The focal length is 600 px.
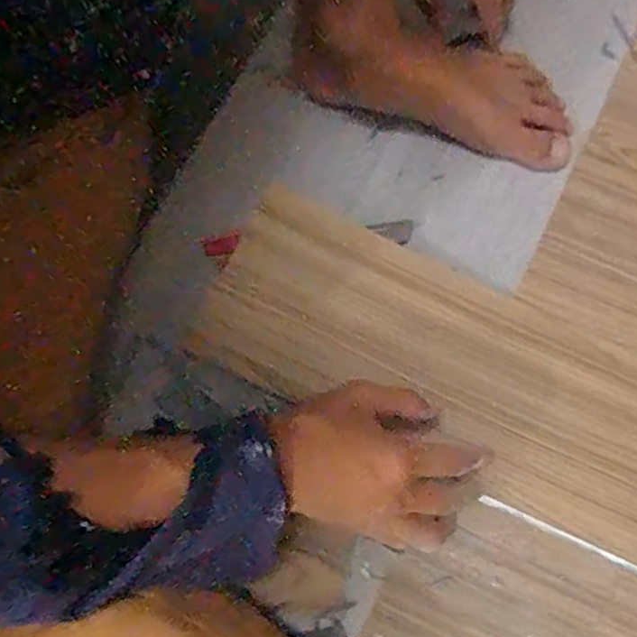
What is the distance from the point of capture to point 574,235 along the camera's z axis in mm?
500

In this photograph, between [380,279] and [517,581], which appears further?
[380,279]

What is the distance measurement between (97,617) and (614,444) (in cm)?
37.8

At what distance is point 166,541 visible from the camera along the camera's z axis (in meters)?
0.38

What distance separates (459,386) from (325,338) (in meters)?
0.11

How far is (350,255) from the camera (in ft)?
1.69

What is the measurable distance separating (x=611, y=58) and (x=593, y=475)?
15.13 inches

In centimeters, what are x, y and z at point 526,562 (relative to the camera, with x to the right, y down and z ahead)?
(15.5, 18.2, 40.8)

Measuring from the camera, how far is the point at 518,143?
0.53 m

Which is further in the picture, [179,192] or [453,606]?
[179,192]

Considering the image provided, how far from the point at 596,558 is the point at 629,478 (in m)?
0.07

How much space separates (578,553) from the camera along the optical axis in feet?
1.32

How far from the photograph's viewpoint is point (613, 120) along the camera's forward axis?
0.54 m

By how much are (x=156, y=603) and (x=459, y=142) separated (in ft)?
1.44

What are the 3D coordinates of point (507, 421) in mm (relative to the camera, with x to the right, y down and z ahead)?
(149, 80, 447)

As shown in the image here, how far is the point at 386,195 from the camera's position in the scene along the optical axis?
53.6 centimetres

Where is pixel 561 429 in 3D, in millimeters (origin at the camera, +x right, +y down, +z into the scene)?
(190, 86, 439)

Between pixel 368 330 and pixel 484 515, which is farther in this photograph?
pixel 368 330

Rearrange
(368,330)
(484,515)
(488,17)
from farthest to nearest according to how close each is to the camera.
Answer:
1. (488,17)
2. (368,330)
3. (484,515)

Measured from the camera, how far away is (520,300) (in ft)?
1.59

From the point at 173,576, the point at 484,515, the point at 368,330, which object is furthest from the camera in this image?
the point at 368,330

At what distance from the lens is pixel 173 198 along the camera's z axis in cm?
50.9

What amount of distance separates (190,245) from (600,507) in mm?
376
